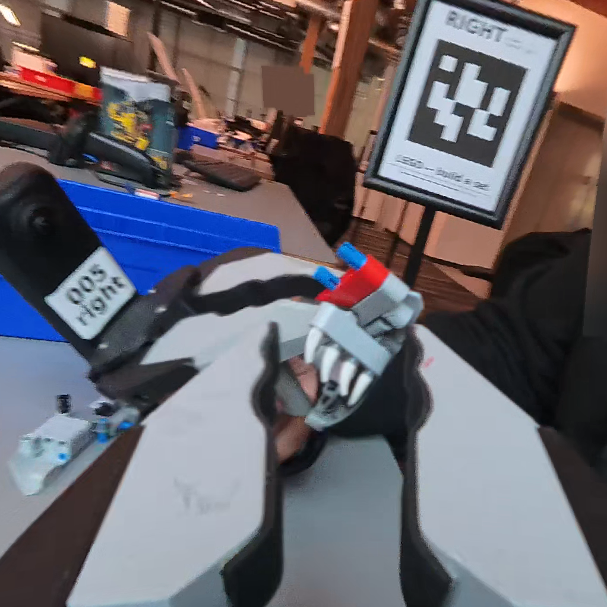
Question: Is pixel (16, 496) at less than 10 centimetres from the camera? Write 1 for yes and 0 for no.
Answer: 0

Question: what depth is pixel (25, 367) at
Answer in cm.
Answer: ~36.8 centimetres

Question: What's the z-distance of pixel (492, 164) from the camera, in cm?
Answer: ~79.4 centimetres

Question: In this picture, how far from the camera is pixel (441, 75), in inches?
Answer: ~31.2 inches

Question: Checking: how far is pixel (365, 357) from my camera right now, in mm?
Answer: ~147 millimetres

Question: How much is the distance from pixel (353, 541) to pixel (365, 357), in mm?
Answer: ~165 millimetres

